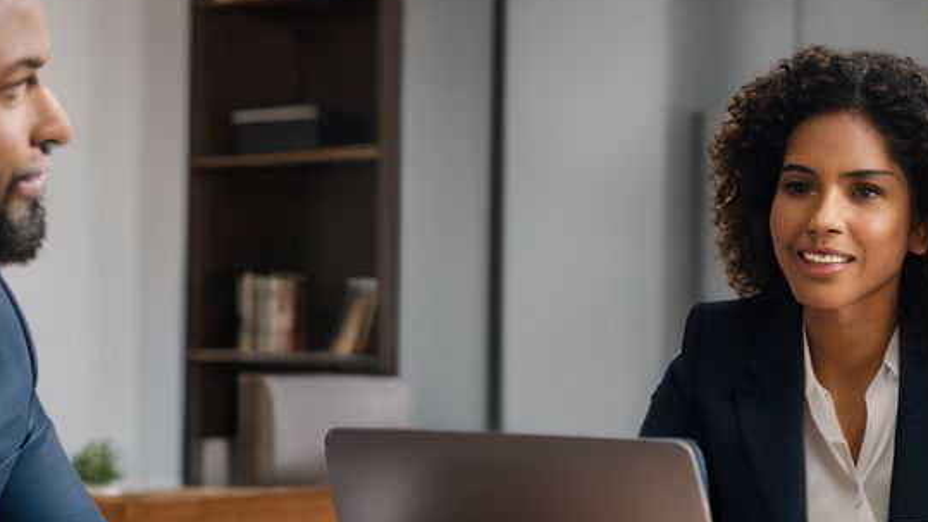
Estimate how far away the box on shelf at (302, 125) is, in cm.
611.3
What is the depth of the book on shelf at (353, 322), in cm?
584.4
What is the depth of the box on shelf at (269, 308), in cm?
619.7
